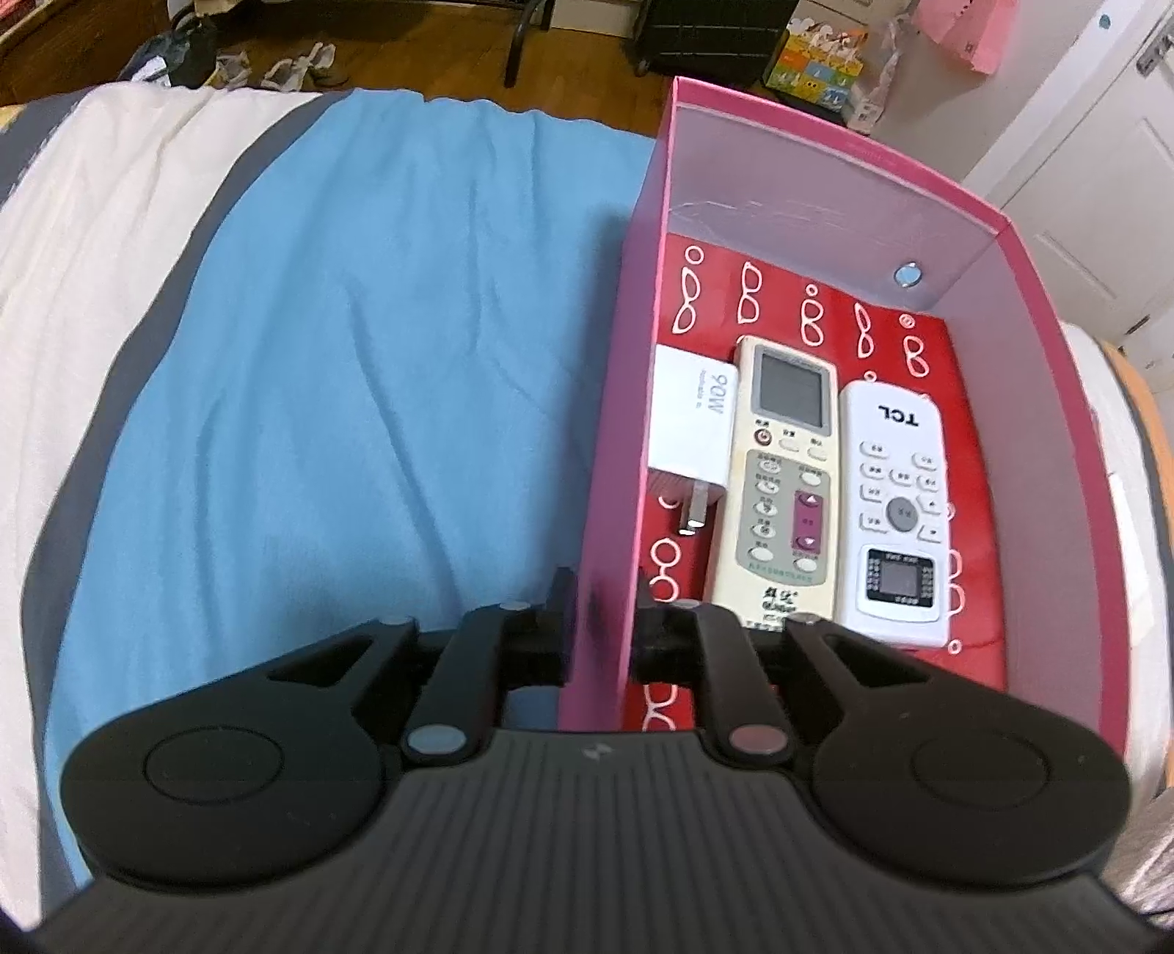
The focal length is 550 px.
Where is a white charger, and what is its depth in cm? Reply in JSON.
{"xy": [689, 424], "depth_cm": 20.6}
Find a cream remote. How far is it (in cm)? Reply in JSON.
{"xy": [784, 477], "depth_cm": 21.2}
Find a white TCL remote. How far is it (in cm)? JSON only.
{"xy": [897, 506], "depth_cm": 21.8}
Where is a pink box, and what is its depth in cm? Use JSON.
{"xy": [1056, 439], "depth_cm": 19.3}
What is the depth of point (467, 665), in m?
0.08
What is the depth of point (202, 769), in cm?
4.7
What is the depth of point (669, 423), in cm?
20.7
